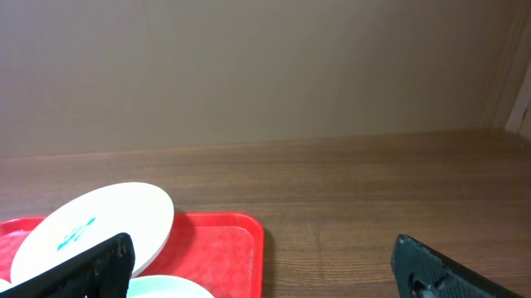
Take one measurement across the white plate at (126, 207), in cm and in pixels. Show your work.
Physical size ~ 18.3 cm
Opposite edges: (28, 236), (170, 227)
Size in the image = sqrt((170 - 28)**2 + (236 - 227)**2) = 142 px
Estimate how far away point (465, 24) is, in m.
0.52
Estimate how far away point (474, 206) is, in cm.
37.7
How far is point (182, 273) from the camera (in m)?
0.31
